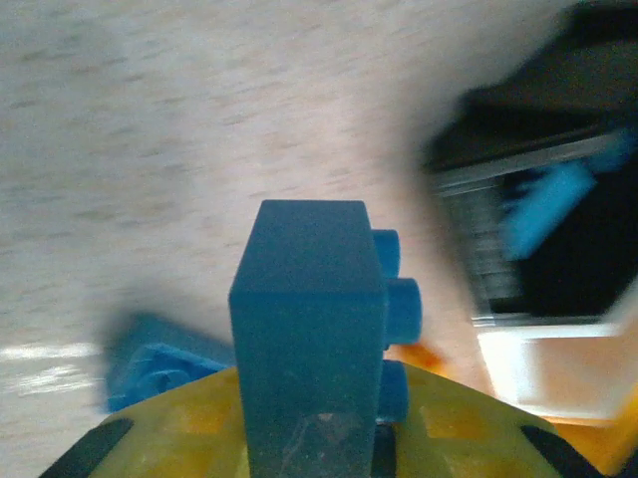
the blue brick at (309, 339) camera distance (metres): 0.05
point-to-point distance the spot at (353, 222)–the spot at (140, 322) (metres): 0.12
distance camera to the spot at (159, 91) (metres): 0.13
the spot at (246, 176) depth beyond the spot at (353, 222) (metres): 0.08
